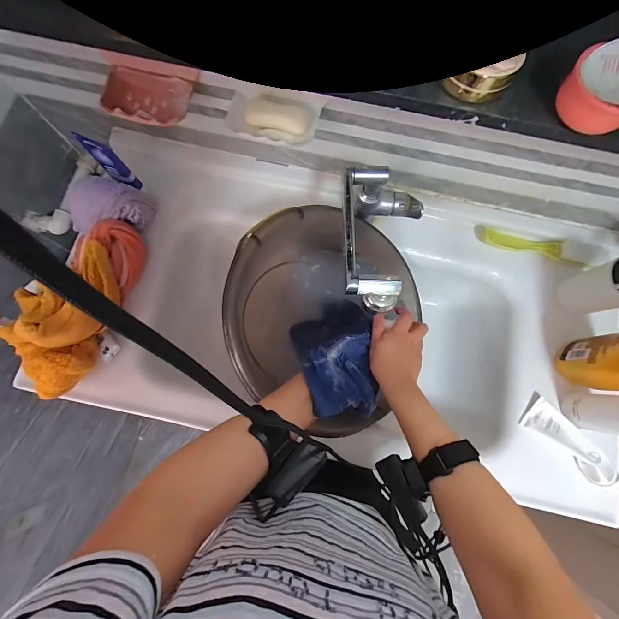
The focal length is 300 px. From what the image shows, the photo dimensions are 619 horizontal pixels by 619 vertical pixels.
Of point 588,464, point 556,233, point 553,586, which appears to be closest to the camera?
point 553,586

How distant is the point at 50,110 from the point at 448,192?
2.574ft

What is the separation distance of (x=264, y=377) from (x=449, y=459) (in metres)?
0.33

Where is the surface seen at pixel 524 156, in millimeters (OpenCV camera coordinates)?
(324, -231, 458)

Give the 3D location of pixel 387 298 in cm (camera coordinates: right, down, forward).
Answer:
(10.8, -1.6, 42.1)

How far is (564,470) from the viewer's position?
0.49 metres

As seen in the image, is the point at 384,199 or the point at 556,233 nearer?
the point at 384,199

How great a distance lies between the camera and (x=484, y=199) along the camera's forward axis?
576mm

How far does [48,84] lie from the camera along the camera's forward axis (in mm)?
518

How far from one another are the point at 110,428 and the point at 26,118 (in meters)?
1.09

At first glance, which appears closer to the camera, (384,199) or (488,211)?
(384,199)

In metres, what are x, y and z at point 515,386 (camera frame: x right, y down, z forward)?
(0.368, 0.138, 0.542)

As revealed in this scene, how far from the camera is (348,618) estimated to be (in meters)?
0.19

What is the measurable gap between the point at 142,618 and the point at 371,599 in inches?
5.77

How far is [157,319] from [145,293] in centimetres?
5.2

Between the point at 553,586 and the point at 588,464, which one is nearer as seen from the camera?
the point at 553,586

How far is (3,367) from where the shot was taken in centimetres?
76.1

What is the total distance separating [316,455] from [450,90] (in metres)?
0.41

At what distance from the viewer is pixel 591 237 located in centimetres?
58.0

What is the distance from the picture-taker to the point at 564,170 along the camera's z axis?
46.8cm

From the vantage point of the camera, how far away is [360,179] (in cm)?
44.0

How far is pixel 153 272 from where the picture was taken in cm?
57.4

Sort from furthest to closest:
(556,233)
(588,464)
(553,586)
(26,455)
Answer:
1. (26,455)
2. (556,233)
3. (588,464)
4. (553,586)
